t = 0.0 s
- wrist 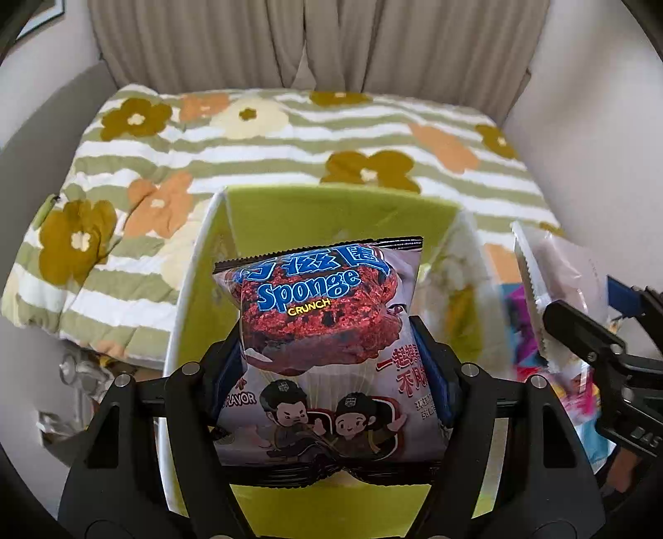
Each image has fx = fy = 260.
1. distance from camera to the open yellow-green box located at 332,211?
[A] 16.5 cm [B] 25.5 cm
[B]
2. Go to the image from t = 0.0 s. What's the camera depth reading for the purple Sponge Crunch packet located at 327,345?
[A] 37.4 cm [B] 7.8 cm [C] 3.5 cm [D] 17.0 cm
[B]
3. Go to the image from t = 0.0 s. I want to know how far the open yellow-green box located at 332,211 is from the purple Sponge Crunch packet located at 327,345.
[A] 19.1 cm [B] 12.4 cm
[A]
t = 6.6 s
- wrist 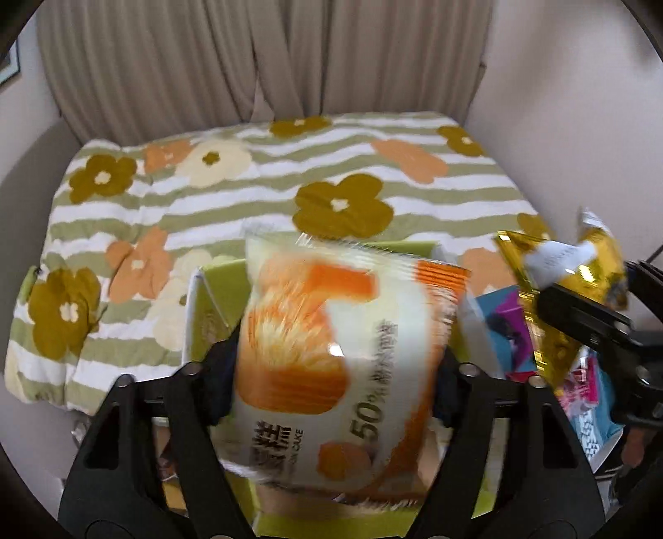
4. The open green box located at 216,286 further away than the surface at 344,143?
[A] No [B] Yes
[A]
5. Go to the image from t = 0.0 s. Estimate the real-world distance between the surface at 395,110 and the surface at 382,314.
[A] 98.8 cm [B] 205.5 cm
[A]
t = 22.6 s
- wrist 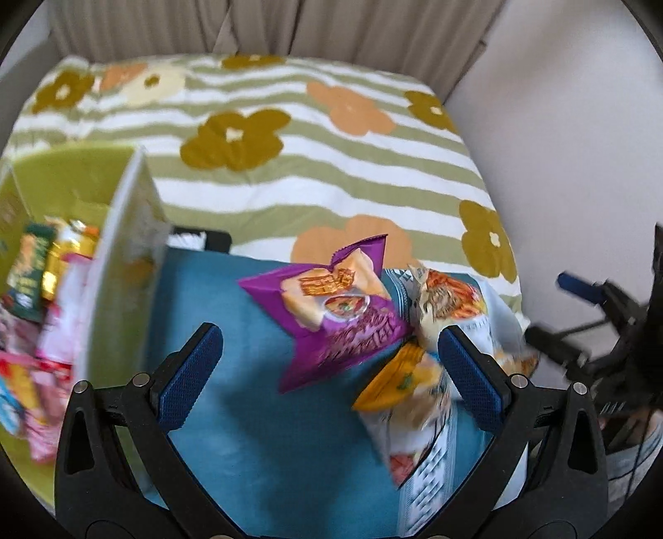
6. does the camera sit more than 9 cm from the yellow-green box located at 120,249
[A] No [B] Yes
[B]
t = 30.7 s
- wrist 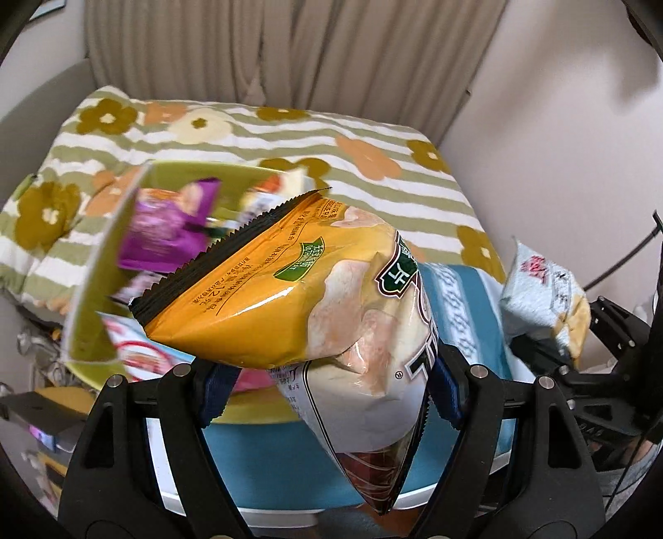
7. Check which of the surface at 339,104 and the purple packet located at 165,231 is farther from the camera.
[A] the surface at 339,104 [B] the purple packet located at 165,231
[A]
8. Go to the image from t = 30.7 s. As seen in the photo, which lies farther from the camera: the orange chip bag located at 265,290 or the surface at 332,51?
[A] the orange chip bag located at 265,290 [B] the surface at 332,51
[B]
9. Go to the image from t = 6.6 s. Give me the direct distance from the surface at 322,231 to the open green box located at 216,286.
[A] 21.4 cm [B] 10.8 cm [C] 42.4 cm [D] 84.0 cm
[C]
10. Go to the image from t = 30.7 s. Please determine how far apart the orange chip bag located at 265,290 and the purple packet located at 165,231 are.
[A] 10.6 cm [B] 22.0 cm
[B]
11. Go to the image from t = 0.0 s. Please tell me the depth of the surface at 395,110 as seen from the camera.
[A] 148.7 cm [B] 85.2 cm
[B]
